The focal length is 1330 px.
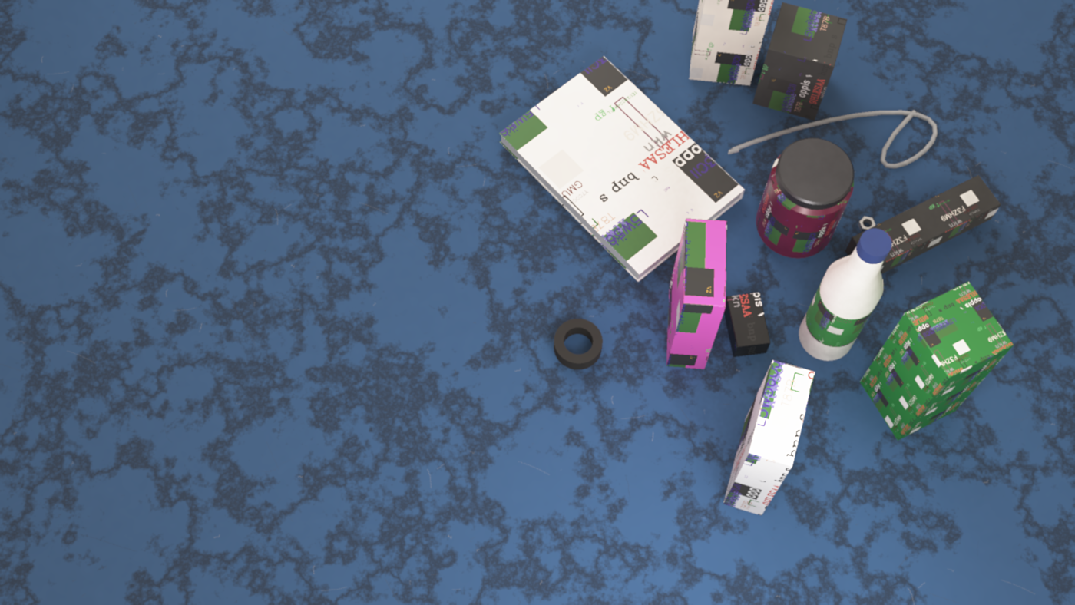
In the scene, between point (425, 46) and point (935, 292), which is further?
point (425, 46)

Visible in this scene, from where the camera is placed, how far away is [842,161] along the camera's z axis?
142.3 cm

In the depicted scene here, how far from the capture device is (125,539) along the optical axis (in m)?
1.381

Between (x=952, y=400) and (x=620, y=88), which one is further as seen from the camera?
(x=620, y=88)

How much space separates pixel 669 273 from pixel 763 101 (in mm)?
252

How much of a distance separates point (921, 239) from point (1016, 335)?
0.490ft

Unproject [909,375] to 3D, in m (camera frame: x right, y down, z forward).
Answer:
(0.372, 0.073, 1.336)

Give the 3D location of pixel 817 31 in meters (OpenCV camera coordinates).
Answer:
(0.316, -0.306, 1.509)

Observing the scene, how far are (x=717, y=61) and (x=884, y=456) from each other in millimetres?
499

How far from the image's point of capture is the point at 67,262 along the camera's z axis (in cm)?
150.9

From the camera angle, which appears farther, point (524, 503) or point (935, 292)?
point (935, 292)

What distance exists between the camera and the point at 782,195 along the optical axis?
1425 mm

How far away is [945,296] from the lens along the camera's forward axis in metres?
1.292

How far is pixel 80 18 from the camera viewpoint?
164.5cm

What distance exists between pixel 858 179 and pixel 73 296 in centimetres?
90.8

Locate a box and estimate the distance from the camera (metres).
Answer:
[799, 61], 1.501 metres

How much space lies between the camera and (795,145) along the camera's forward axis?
143.1cm

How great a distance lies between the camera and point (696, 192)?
5.021 feet
